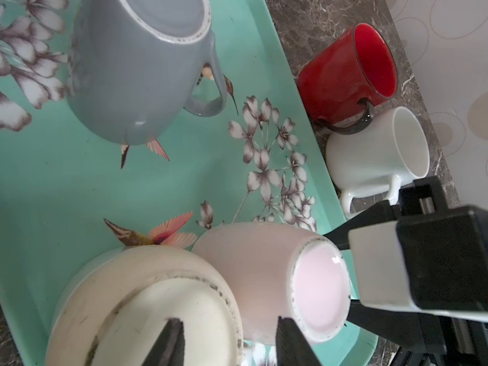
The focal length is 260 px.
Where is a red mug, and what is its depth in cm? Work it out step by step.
Pixel: (347, 81)
Edges: (323, 50), (372, 108)
Span in pixels = sqrt((372 - 323)^2 + (108 - 50)^2) = 76 px
True span: about 8.6 cm
Depth = focal length * true span / span in pixels = 260 * 8.6 / 76 = 29.4 cm
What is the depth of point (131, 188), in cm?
20.3
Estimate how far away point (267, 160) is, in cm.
28.7
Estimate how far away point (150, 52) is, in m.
0.127
